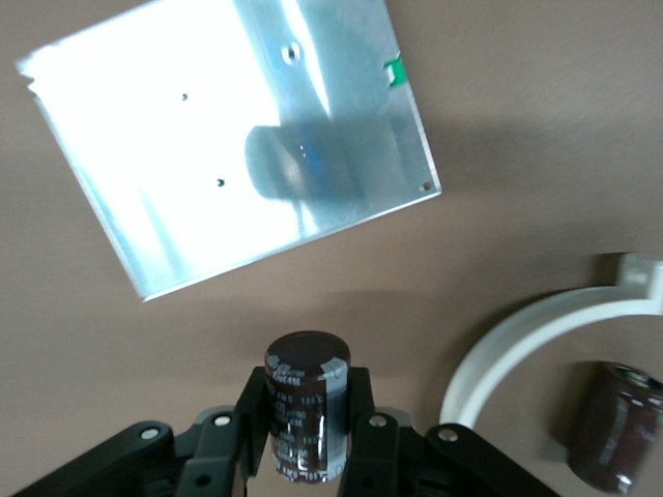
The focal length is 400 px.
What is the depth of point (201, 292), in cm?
20.5
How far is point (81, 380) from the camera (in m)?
0.217
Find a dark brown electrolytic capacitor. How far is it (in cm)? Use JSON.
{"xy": [620, 416], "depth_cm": 20.2}
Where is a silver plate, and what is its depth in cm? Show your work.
Position in the image: (231, 132)
Endpoints: (78, 176), (399, 61)
Size in the image = sqrt((399 - 78)^2 + (176 - 61)^2) = 341 px
True size: about 12.8 cm
Depth = focal length * true size / size in the image = 400 * 12.8 / 341 = 15.0 cm
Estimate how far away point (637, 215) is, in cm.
19.8
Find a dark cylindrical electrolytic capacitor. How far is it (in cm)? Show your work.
Position in the image: (307, 362)
Endpoints: (271, 407), (346, 407)
Size in the image = 346 - 271 = 75 px
True size: about 2.5 cm
Depth = focal length * true size / size in the image = 400 * 2.5 / 75 = 13.3 cm
